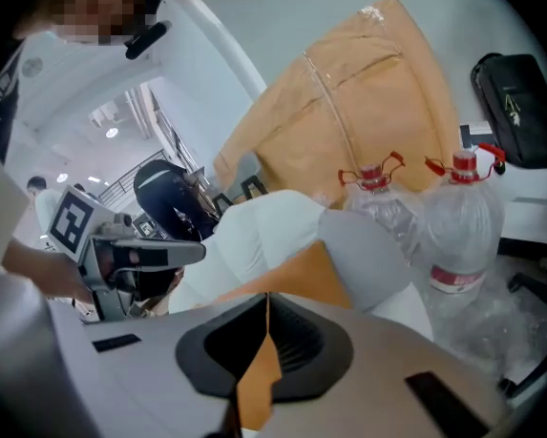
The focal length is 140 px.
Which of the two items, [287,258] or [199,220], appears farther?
[199,220]

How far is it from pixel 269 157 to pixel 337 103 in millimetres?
564

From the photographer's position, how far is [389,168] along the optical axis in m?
0.38

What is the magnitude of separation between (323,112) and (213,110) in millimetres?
1117

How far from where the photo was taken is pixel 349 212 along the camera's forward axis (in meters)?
0.35

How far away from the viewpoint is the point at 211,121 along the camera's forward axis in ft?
4.09

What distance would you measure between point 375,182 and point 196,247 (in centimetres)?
46.4

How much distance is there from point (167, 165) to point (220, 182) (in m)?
0.97

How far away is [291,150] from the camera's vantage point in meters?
0.78

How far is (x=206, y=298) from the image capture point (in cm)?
52.8

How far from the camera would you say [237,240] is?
536mm

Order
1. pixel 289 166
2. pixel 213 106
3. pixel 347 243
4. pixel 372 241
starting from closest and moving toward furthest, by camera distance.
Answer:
pixel 372 241
pixel 347 243
pixel 289 166
pixel 213 106

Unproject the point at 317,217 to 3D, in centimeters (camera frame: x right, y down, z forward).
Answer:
(12.4, -0.6, 39.9)

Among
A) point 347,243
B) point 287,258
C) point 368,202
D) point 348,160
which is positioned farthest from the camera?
point 348,160

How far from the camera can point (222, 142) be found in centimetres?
134.3

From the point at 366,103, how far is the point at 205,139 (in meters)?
1.80

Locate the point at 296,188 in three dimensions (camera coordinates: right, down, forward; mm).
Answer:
(154, -205, 948)

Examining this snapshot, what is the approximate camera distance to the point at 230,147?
47.36 inches

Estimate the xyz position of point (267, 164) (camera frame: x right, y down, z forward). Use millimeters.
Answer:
(-39, -395, 1005)

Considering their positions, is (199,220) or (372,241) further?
(199,220)

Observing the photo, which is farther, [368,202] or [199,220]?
[199,220]

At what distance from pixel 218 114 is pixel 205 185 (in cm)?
97.7

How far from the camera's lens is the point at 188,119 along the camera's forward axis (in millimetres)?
1598
